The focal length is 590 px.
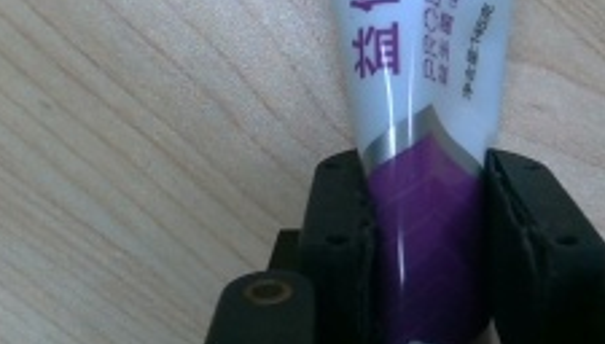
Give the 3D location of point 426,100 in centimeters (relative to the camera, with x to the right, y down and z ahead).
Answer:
(1.8, -1.0, 8.4)

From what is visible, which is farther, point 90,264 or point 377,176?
point 90,264

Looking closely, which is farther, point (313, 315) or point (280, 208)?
point (280, 208)

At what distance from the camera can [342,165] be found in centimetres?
10.5

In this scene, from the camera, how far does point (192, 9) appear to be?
0.118 meters

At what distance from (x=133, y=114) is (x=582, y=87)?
88 millimetres

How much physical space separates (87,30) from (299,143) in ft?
0.155

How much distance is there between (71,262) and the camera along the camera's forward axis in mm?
120

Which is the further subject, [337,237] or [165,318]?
[165,318]

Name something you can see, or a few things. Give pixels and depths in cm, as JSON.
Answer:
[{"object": "glossy white-and-purple plastic tube", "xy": [420, 41], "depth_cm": 8.4}]

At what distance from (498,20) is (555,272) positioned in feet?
0.133

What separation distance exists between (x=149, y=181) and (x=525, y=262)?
7.5cm

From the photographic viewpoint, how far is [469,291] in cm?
8.3

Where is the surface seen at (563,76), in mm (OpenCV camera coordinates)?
(51, -19, 109)

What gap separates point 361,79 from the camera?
0.285 feet

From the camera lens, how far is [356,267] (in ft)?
0.239

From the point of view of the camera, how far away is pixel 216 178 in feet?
0.383

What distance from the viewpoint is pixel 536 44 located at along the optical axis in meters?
0.110
